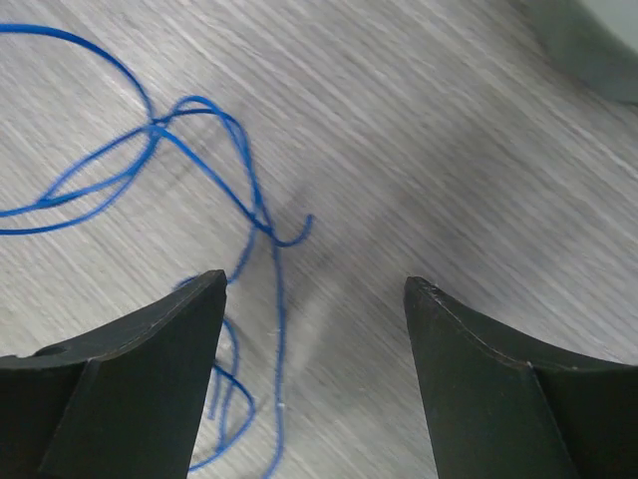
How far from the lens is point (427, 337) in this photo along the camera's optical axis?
119 millimetres

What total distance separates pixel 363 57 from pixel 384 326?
4.16 inches

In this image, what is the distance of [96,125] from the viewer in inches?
6.91

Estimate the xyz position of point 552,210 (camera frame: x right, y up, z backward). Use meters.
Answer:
(0.084, 0.011, -0.141)

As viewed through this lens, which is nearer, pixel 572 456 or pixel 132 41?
pixel 572 456

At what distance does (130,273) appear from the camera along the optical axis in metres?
0.176

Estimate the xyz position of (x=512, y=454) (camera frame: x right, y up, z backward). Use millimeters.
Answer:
(35, -39, -71)

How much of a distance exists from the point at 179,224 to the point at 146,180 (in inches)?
1.00

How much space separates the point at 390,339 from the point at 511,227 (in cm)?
6.3

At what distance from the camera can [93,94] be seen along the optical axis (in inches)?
6.89

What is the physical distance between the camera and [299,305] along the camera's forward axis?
161 millimetres

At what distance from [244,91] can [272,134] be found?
22 mm

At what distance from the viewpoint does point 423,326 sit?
0.408 ft

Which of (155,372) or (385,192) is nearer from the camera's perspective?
(155,372)

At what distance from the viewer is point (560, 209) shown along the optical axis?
0.140 m

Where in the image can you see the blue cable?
(255, 192)

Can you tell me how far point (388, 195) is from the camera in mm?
152

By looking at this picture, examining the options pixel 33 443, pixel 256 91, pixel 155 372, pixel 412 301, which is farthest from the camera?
pixel 256 91
